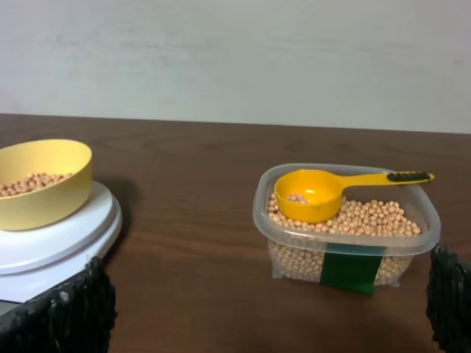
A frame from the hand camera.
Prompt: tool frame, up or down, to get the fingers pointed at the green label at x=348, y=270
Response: down

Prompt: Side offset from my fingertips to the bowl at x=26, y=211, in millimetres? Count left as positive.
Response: +207

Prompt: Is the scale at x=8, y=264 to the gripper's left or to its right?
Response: left

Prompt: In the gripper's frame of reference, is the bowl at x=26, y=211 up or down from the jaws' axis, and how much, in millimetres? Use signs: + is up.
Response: -72

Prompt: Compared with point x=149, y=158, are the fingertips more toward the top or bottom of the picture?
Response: Bottom

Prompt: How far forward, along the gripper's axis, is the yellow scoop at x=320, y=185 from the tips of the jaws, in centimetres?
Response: 21.7

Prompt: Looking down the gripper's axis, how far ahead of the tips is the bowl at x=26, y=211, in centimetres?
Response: 16.4

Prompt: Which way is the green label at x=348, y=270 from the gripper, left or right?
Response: right

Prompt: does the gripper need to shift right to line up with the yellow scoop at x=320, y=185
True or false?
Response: True

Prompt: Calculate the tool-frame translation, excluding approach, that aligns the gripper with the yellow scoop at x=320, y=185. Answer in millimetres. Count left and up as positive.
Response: (-57, -73)

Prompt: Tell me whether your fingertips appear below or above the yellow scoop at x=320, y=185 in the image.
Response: Below

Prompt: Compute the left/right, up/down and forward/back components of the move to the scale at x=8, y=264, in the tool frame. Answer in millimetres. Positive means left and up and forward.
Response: (+214, -107, +136)

